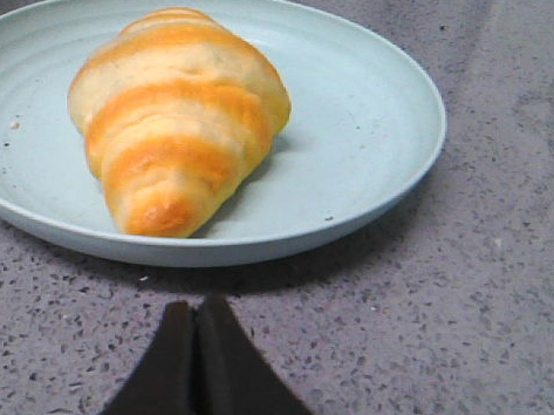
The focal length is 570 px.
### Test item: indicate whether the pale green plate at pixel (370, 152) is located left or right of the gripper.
right

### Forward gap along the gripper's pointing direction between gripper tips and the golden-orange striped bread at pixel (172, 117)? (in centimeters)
9.2

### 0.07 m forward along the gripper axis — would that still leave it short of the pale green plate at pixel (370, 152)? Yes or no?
Yes.

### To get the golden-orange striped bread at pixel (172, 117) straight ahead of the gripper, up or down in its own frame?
up

